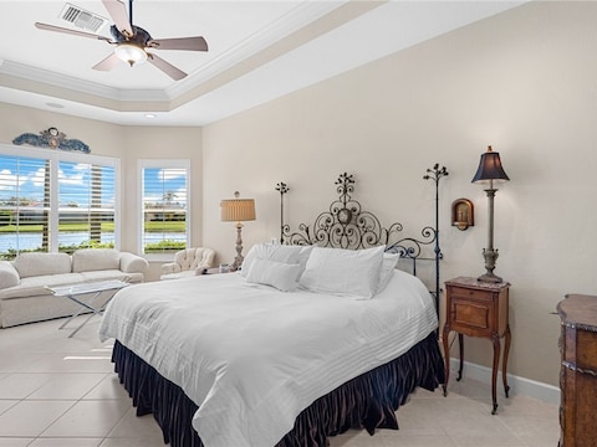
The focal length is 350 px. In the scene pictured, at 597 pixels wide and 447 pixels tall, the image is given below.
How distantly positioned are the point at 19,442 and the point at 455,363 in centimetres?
317

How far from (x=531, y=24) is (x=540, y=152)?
3.14 feet

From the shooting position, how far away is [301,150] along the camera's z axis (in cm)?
426

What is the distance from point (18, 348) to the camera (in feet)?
11.3

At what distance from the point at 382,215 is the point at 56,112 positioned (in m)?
5.13

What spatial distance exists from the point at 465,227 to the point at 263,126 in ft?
9.85

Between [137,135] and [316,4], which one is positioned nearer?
[316,4]

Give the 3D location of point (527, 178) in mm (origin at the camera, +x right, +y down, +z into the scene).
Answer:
(1719, -340, 2648)

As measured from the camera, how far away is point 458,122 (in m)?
2.97

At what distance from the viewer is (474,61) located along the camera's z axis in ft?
9.46

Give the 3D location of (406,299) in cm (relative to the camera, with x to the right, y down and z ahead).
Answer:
(81, 58, 263)

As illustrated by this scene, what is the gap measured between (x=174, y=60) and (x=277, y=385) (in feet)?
12.8

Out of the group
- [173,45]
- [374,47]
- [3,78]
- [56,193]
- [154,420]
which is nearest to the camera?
[154,420]

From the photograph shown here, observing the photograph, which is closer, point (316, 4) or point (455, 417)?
point (455, 417)

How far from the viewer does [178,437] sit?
6.09 feet

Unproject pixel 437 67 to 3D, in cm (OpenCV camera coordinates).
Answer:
(122, -138, 309)

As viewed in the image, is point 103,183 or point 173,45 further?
point 103,183

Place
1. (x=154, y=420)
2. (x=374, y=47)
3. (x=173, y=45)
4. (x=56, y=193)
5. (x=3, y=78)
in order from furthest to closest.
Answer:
1. (x=56, y=193)
2. (x=3, y=78)
3. (x=374, y=47)
4. (x=173, y=45)
5. (x=154, y=420)

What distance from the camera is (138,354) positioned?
2268mm

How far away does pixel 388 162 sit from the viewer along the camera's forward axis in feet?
11.3

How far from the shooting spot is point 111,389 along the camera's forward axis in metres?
2.67

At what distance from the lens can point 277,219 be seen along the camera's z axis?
4615 millimetres

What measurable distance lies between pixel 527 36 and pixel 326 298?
246 centimetres
